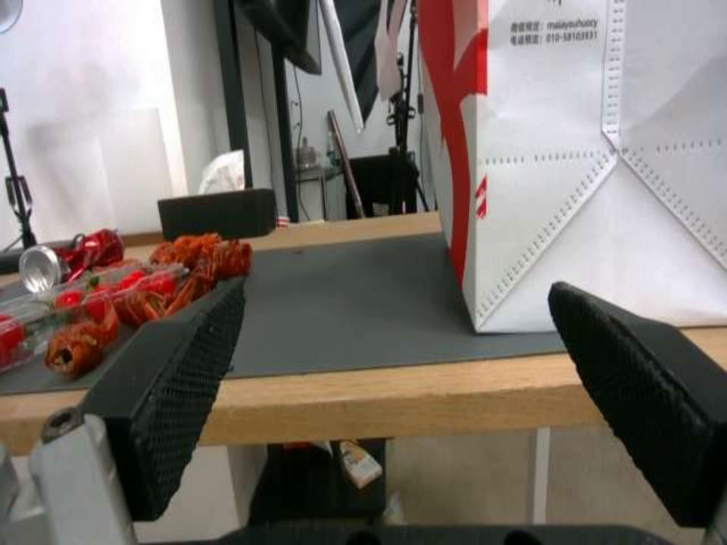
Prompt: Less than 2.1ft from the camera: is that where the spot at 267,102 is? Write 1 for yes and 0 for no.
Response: 0

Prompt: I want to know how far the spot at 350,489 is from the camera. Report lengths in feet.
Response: 4ft

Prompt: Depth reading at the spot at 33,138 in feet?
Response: 3ft

